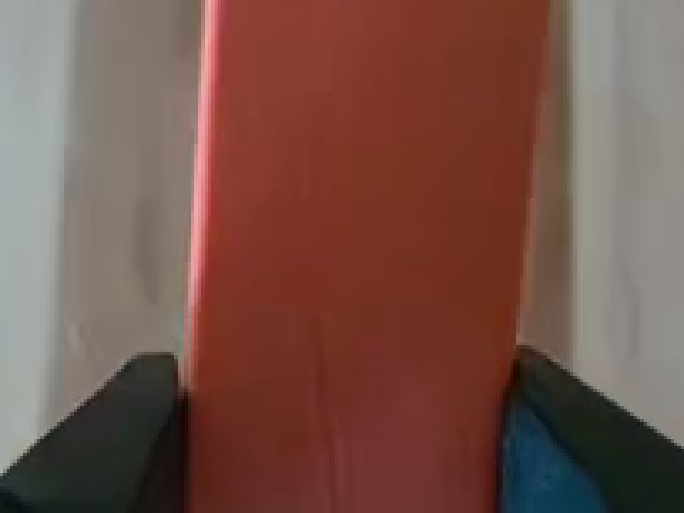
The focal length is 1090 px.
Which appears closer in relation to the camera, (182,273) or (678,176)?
(678,176)

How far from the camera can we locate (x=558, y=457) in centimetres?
8.4

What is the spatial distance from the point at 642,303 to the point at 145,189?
8.3 cm

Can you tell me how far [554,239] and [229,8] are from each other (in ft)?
0.27

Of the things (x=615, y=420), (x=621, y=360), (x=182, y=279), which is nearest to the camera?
(x=615, y=420)

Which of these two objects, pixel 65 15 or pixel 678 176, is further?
pixel 65 15

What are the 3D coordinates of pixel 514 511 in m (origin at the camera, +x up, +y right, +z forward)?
(-0.021, 0.014, 0.091)

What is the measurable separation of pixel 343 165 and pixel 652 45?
0.269 feet

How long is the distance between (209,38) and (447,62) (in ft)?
0.07

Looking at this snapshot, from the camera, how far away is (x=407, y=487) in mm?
95

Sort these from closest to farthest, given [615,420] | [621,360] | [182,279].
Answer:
[615,420] < [621,360] < [182,279]

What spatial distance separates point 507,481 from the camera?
0.09 metres

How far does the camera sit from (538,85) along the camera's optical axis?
0.304ft

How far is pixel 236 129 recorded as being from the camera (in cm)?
9.2

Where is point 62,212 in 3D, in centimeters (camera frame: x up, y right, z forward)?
(0.8, -5.1, 19.1)

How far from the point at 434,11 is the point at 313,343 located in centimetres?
3.0

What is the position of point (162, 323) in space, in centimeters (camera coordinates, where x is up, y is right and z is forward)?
(-1.1, -3.0, 18.1)

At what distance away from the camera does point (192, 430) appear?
0.307 ft

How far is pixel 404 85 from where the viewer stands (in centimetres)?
9.2

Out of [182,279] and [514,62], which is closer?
[514,62]

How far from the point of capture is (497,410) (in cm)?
9.6

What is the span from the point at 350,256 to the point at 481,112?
16mm

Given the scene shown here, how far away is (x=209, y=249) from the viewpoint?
0.302 ft
